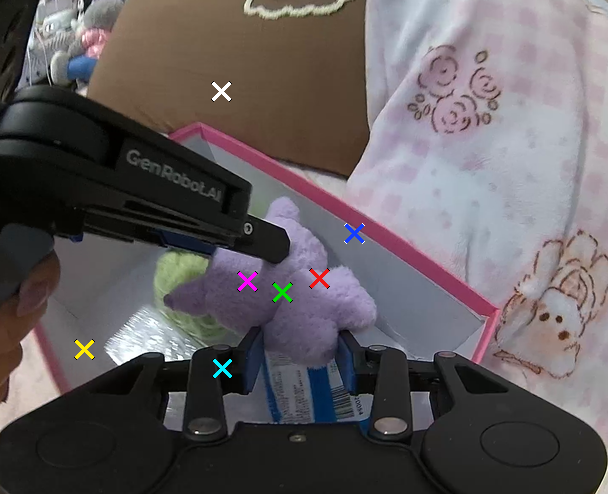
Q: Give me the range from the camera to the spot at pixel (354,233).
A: Maybe 21 centimetres.
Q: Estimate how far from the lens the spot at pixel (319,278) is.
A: Roughly 14 centimetres.
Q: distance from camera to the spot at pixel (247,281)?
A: I'd estimate 15 centimetres.
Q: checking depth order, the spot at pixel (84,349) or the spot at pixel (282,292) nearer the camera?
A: Should be the spot at pixel (282,292).
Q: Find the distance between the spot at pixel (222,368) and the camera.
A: Looks like 9 centimetres.
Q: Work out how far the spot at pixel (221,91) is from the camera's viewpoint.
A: Depth: 35 centimetres.
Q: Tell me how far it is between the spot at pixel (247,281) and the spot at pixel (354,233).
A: Estimated: 9 centimetres.
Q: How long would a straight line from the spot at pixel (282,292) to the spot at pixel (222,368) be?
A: My estimate is 5 centimetres.
